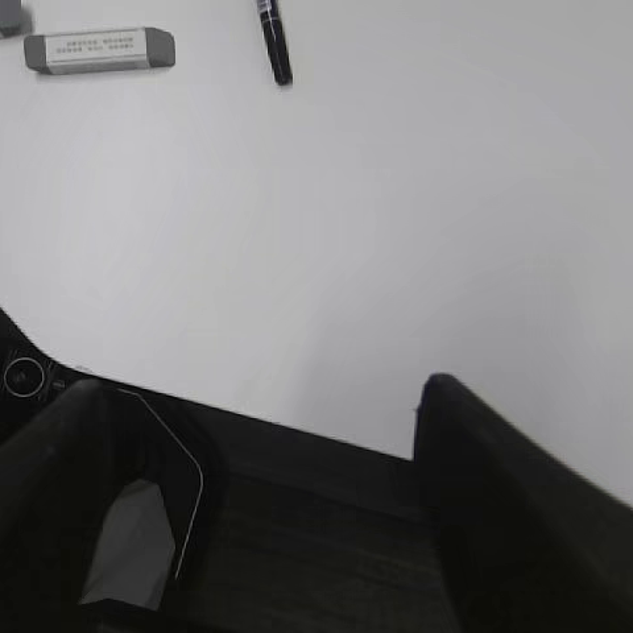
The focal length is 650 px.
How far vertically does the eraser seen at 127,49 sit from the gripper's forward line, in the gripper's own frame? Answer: It's 5.2 centimeters up.
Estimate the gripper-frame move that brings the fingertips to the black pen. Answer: 0.7 centimeters right, 5.8 centimeters up and 21.2 centimeters forward, relative to the hand.
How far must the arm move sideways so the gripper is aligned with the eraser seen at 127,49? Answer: About 5.7 centimeters left.
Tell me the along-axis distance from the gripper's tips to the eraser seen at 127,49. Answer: The eraser seen at 127,49: 20.6 centimeters.
